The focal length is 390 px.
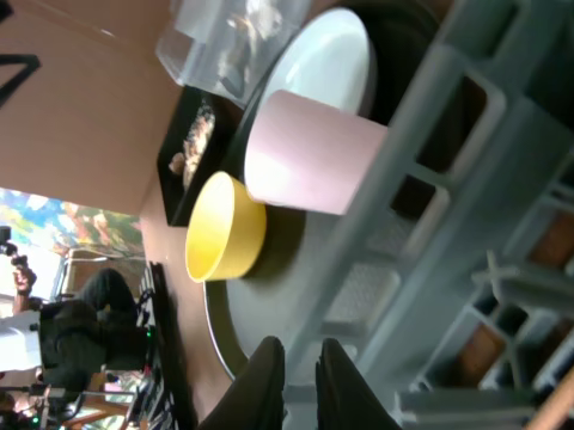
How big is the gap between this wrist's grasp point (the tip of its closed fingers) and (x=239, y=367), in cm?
30.8

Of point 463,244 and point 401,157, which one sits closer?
point 401,157

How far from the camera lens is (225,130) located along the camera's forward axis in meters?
0.539

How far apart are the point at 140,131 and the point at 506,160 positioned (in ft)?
3.045

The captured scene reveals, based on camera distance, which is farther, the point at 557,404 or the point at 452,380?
the point at 452,380

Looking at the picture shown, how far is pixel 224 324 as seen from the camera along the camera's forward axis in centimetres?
43.1

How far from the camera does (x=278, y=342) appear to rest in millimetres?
88

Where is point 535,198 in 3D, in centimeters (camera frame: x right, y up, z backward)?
(11.2, 0.7, -17.0)

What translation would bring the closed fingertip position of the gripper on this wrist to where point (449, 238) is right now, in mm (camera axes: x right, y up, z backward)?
(65, 25, -64)

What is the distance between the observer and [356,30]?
13.04 inches

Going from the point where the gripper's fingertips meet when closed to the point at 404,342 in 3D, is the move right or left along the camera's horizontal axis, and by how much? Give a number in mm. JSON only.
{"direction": "right", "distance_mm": 51}

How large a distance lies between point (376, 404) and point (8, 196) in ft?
9.773

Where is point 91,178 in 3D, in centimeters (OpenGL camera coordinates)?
(-47.7, 8.9, -95.7)

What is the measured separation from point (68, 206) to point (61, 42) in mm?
2104

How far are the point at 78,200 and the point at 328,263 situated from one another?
3.217 ft

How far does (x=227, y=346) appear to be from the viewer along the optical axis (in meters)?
0.405

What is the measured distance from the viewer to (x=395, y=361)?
0.585 ft

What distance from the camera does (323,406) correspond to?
0.074 meters

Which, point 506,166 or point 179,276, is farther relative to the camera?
point 179,276

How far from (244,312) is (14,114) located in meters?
0.750

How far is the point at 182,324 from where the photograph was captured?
0.563 metres

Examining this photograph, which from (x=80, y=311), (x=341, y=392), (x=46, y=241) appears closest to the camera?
(x=341, y=392)

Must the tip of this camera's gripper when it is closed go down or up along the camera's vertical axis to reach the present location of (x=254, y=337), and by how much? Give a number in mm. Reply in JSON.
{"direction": "down", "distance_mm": 85}

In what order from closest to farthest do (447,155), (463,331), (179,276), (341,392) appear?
(341,392) → (463,331) → (447,155) → (179,276)

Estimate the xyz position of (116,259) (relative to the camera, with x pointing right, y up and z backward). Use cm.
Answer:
(-114.9, -30.3, -265.1)

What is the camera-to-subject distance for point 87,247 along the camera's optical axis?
2.752 meters

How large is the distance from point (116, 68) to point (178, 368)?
67.3 cm
